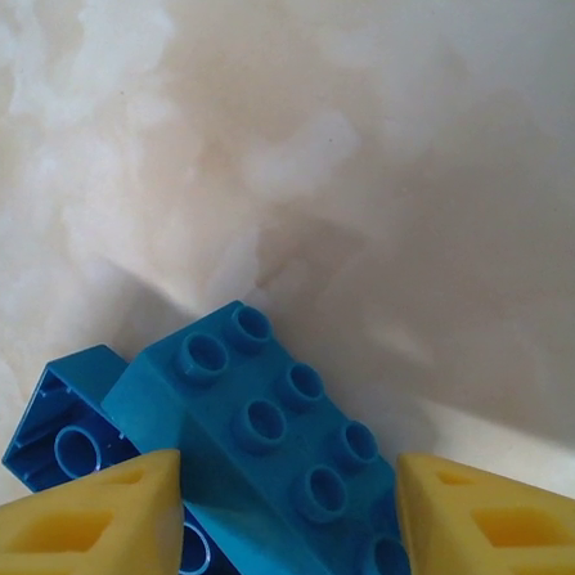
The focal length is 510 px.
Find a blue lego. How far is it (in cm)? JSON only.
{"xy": [287, 483], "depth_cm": 8.6}
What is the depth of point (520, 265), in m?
0.098
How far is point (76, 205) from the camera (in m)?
0.131
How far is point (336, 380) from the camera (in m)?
0.113
